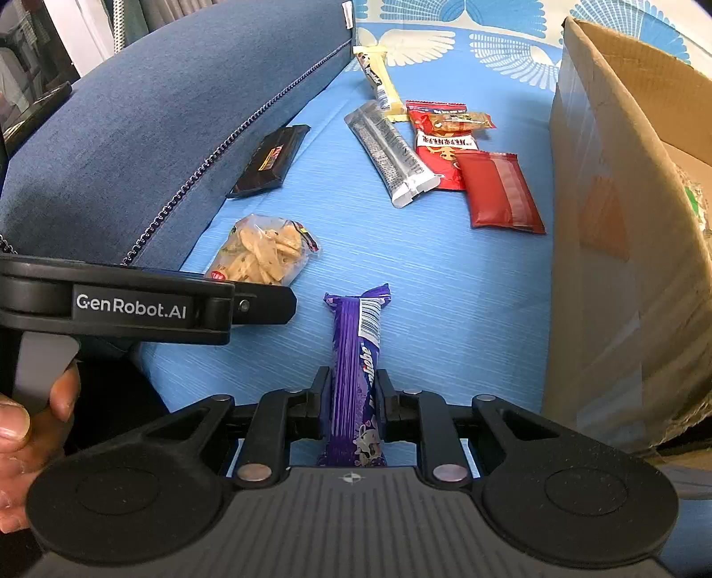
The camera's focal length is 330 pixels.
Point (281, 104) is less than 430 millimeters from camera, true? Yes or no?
Yes

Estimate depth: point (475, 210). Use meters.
It's roughly 0.222 meters from the lens.

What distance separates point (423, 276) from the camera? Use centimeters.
20.7 centimeters or so.

